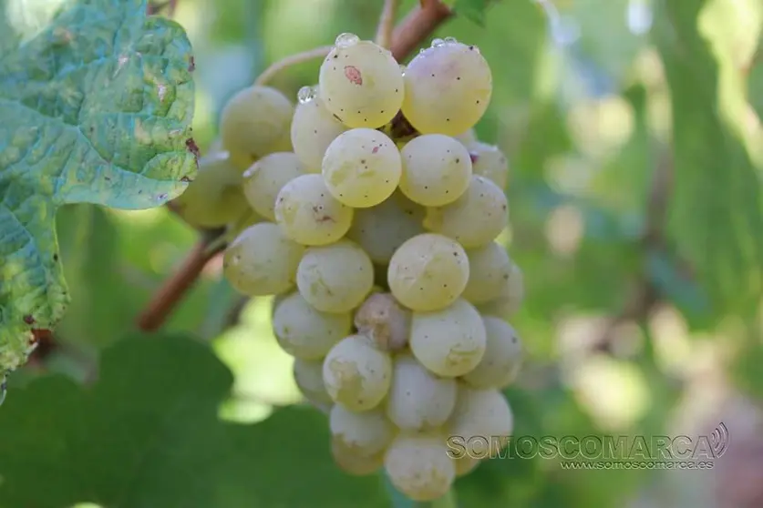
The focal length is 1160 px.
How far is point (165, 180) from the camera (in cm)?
17.5
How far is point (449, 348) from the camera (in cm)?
18.6
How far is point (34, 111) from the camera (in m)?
0.179
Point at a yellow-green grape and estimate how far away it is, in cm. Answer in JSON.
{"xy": [447, 88], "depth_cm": 18.3}
